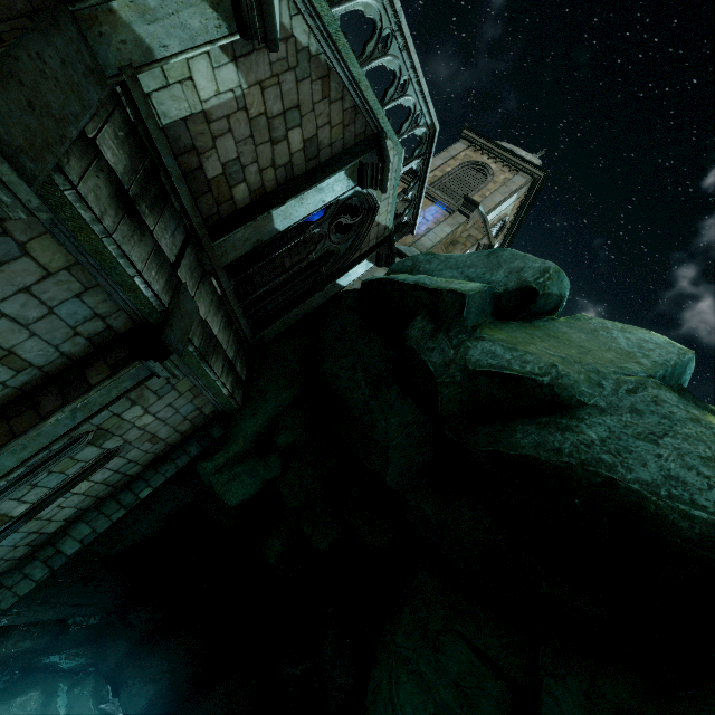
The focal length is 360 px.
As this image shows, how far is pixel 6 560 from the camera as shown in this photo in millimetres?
6848

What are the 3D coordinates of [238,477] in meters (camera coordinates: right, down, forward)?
(-3.04, 3.07, 9.14)

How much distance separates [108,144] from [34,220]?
111cm

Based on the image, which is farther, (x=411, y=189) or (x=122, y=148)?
(x=411, y=189)

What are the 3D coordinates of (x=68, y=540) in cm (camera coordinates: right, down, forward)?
(-613, 388, 759)

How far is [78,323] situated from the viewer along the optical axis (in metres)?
4.72

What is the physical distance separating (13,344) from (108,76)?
324 cm

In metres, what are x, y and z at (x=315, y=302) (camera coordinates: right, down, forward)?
(-1.17, -1.54, 9.96)

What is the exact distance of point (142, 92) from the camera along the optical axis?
405 centimetres

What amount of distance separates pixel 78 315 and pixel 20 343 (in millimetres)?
676

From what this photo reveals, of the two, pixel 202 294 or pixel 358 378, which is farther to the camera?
pixel 358 378

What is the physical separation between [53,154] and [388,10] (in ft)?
18.9

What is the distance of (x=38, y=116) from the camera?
3.05 metres

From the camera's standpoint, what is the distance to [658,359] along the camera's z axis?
19.2 feet

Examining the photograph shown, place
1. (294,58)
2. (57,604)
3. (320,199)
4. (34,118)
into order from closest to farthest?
(34,118)
(294,58)
(320,199)
(57,604)

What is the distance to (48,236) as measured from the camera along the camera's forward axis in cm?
383

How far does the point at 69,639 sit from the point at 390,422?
1551cm

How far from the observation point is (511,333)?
6.51 meters

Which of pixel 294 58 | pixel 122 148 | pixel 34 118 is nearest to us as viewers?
pixel 34 118

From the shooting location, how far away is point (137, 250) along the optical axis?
14.9 ft

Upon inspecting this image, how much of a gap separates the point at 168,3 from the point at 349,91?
140 inches

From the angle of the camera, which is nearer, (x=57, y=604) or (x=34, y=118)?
(x=34, y=118)

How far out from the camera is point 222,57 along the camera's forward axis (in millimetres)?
4781
